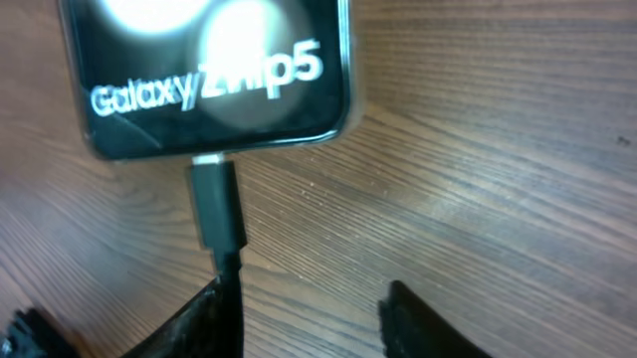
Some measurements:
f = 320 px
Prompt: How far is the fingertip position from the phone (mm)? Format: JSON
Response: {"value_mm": 66}

